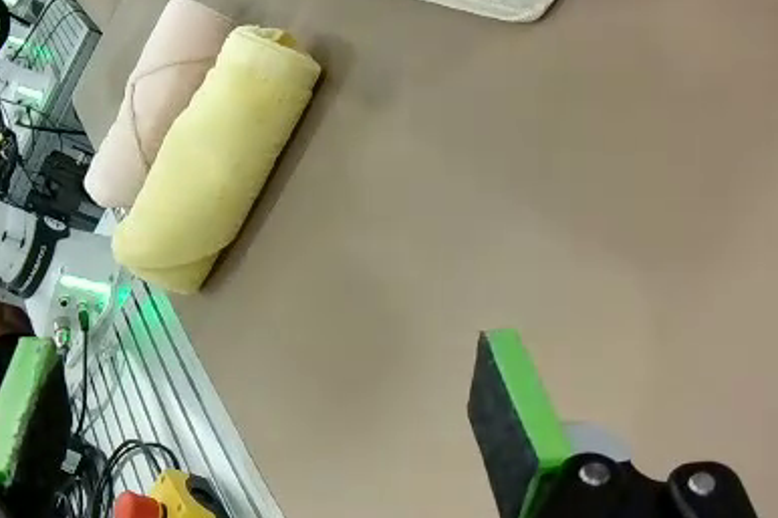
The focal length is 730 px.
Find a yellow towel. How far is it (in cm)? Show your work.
Pixel: (224, 142)
Endpoints: (168, 131), (262, 181)
Apparent span = sqrt((262 - 168)**2 + (181 - 131)**2) = 106 px
Physical span ~ 8.4 cm
Depth = focal length * physical span / apparent span = 730 * 8.4 / 106 = 57.8 cm
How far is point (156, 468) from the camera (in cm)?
79.7
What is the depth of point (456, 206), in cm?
40.3
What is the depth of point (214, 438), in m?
0.744
